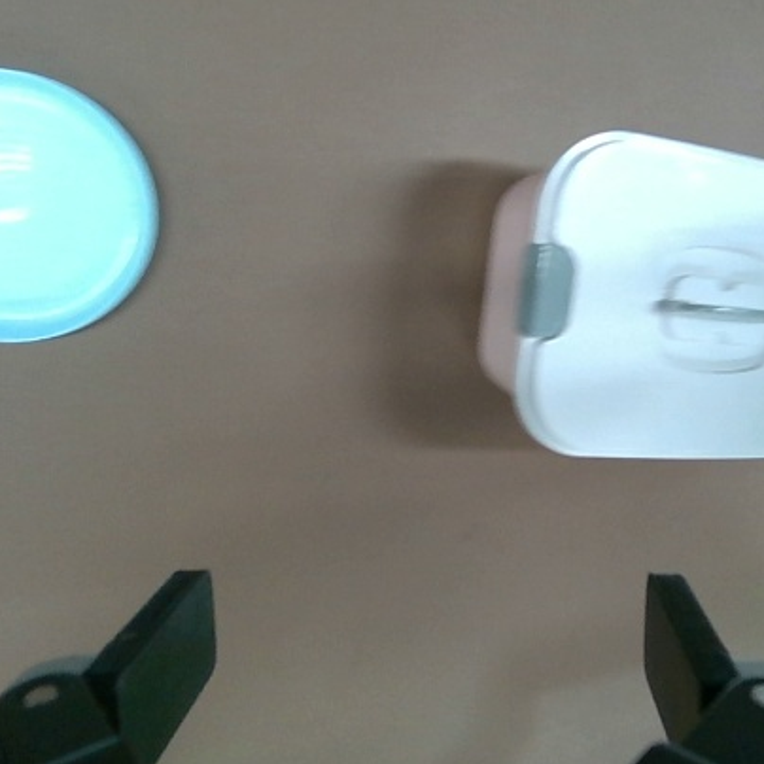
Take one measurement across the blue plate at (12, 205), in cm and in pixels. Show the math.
True size ≈ 18.5 cm
Edges: (10, 70), (10, 341)
Size in pixels = 341 - 70 = 271 px
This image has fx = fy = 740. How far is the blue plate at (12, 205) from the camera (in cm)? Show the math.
Distance = focal length · true size / size in pixels = 740 · 18.5 / 271 = 50.5 cm
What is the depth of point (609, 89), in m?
0.673
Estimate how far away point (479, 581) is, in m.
0.705
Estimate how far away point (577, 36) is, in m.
0.653
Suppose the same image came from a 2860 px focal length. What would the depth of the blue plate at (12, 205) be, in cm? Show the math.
Distance = focal length · true size / size in pixels = 2860 · 18.5 / 271 = 195.2 cm
